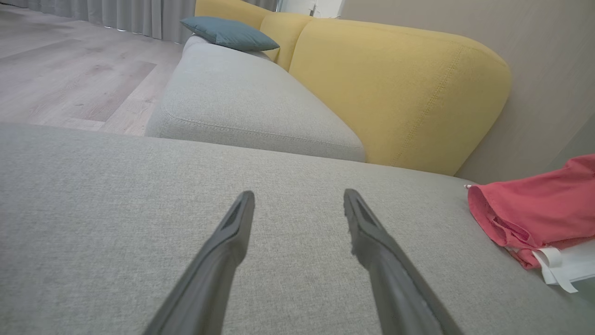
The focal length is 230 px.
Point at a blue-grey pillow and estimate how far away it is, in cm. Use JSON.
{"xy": [230, 34], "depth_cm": 134.3}
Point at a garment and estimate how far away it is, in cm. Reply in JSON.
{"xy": [533, 212], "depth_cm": 31.6}
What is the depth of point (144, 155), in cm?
26.2
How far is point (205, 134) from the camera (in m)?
0.47
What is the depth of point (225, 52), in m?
1.09
